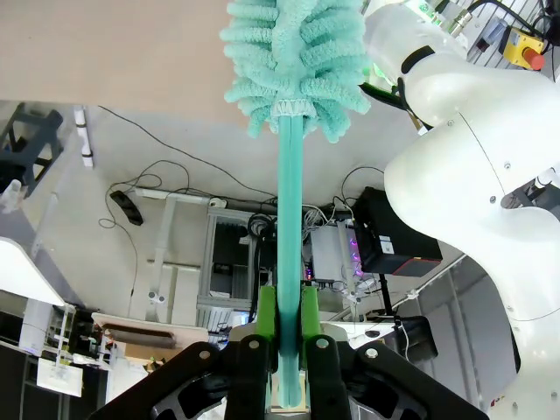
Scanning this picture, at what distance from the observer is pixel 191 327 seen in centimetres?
142.2

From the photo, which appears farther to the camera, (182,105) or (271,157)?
(271,157)

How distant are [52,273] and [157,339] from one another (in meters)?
2.433

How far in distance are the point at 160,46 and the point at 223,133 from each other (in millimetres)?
1223

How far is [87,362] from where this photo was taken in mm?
3550

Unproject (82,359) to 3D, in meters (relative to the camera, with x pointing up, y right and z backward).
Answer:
(-2.014, -2.827, -3.500)

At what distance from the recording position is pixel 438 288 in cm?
326.4

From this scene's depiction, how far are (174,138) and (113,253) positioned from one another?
1.533 m

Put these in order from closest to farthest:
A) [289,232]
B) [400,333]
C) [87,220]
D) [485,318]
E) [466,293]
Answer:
[289,232]
[400,333]
[87,220]
[485,318]
[466,293]

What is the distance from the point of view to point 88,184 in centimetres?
182.9

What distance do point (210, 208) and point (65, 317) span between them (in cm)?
355.6

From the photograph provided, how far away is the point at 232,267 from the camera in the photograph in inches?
85.82

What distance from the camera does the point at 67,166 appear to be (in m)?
1.680

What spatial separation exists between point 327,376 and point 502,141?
0.286 m

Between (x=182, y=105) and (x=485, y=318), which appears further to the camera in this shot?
(x=485, y=318)

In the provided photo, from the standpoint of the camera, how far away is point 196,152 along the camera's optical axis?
66.33 inches

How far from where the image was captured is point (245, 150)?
1.687 metres

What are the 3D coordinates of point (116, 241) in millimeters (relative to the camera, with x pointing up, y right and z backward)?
(-210, -1385, -2377)

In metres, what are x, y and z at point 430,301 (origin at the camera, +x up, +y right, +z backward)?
(-0.995, 1.702, -3.331)

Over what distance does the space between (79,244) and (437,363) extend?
3859 mm

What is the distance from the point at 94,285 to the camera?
313.5cm

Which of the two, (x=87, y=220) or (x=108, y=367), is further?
(x=108, y=367)

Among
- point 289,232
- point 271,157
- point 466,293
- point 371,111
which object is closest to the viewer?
point 289,232
